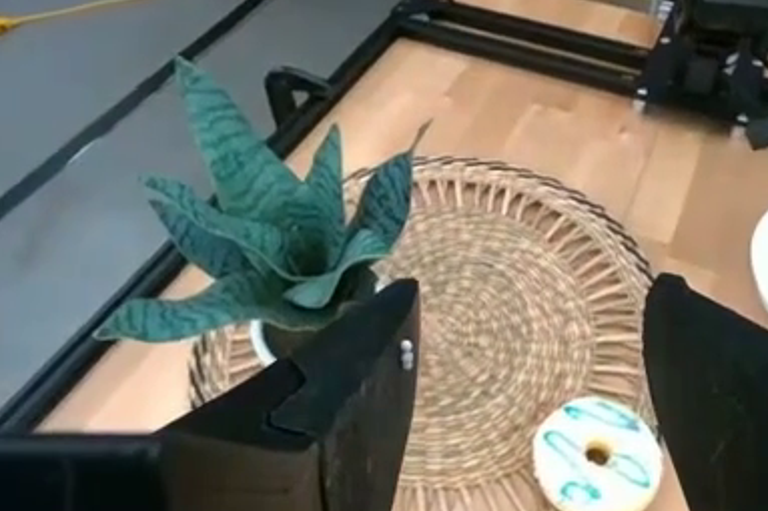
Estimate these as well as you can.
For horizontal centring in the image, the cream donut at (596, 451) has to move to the left.
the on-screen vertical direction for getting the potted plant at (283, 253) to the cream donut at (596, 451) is down
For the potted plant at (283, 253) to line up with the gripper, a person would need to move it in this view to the right.
